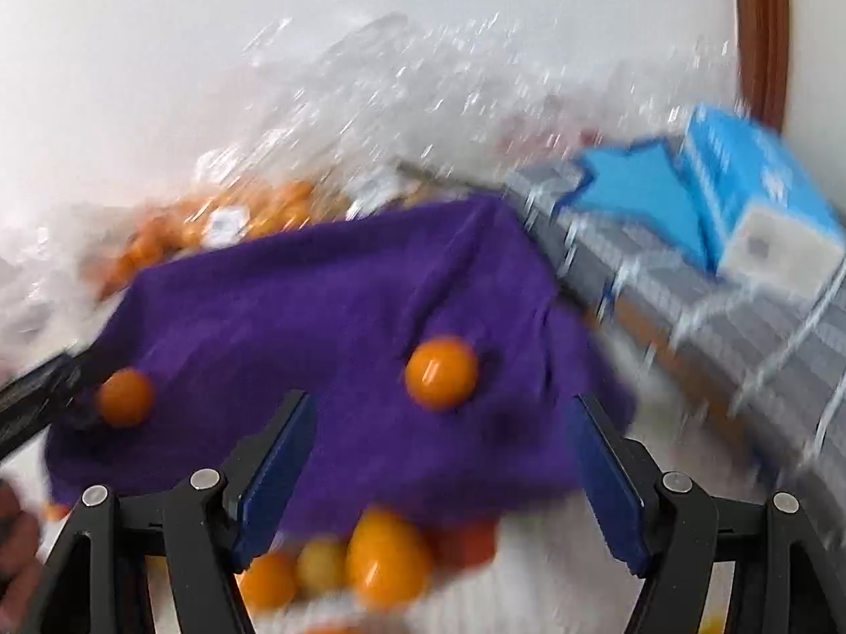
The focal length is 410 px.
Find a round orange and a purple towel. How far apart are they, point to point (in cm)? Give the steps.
Round orange: pixel (442, 368), depth ≈ 19.1 cm
Purple towel: pixel (323, 311), depth ≈ 27.4 cm
Difference in the image plane ≈ 8.4 cm
Depth difference = 27.4 - 19.1 = 8.3 cm
Distance = √(difference in the image plane² + depth difference²) = √(8.4² + 8.3²) = 11.8 cm
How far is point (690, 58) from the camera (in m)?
0.37
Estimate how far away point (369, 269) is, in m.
0.29
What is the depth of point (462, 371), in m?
0.19
